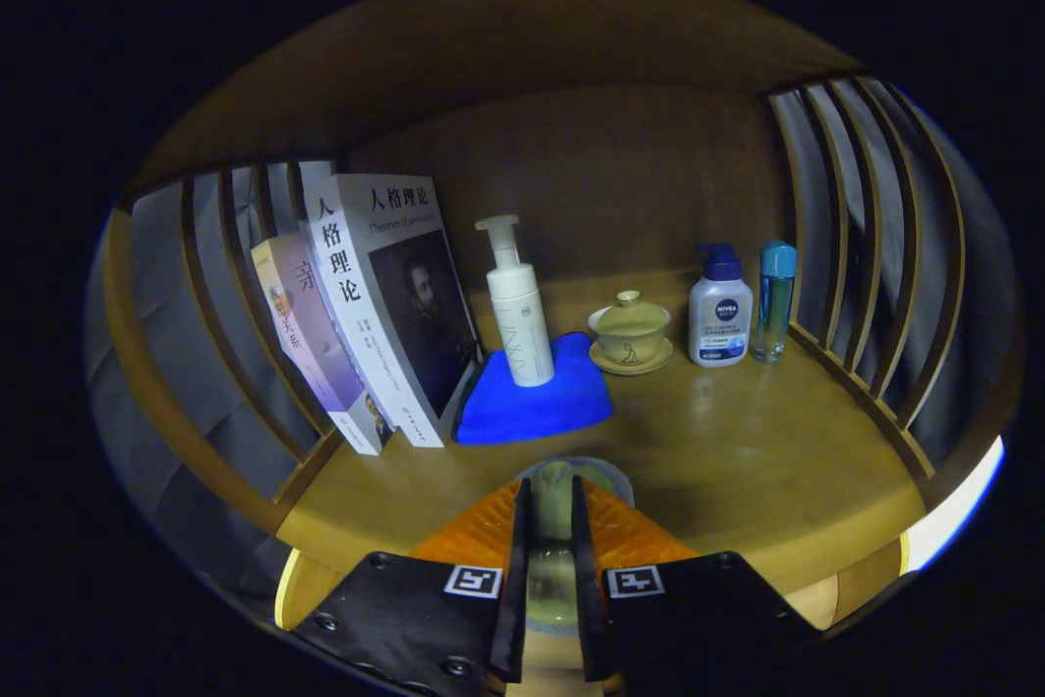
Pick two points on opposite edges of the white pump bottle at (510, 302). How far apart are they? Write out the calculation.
Actual span ≈ 4.2 cm
Endpoints: (492, 307), (540, 295)
Apparent span = √((540 − 492)² + (307 − 295)²) = 49 px
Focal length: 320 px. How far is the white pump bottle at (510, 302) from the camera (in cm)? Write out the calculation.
Distance from the camera = focal length × actual span / apparent span = 320 × 4.2 / 49 = 27.4 cm
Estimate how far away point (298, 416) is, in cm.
23.5
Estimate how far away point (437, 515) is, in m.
0.195
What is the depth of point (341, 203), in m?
0.154
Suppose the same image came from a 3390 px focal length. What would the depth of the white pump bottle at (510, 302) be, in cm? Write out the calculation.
Distance from the camera = focal length × actual span / apparent span = 3390 × 4.2 / 49 = 290.6 cm
